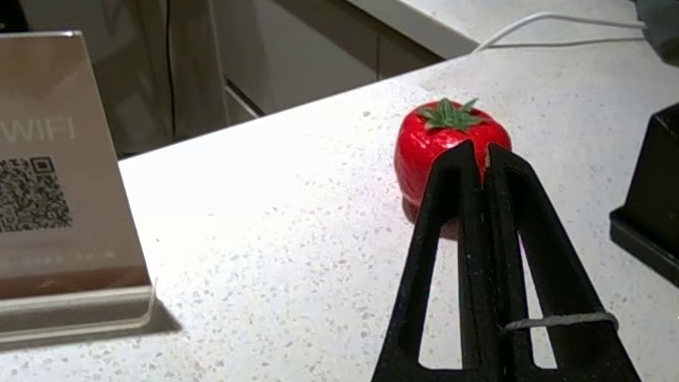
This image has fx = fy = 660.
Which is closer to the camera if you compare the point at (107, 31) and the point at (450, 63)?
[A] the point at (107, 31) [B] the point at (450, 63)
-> B
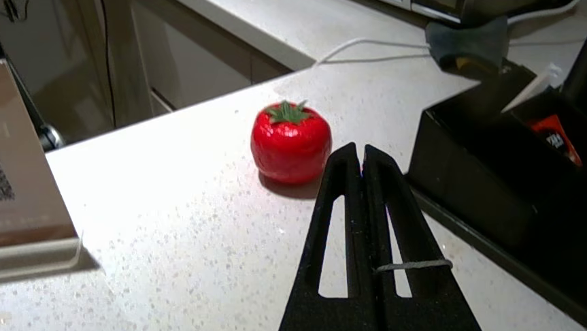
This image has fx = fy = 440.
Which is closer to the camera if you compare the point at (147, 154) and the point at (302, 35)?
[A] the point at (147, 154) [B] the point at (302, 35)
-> A
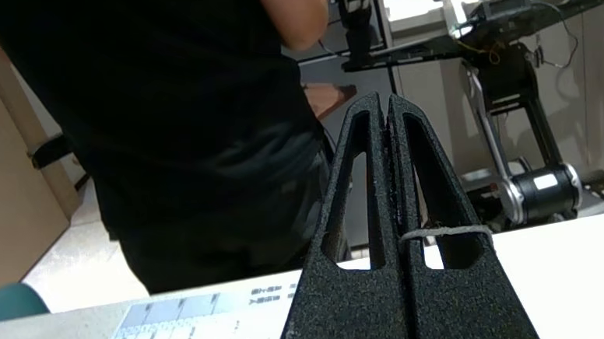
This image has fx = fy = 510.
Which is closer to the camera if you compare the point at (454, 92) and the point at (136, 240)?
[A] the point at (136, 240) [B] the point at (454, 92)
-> A
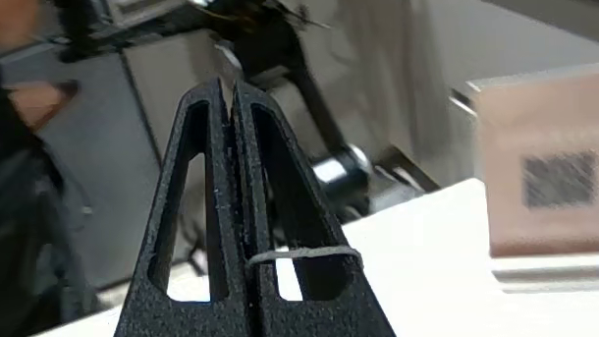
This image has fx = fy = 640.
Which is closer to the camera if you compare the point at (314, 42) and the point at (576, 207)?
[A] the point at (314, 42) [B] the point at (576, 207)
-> B
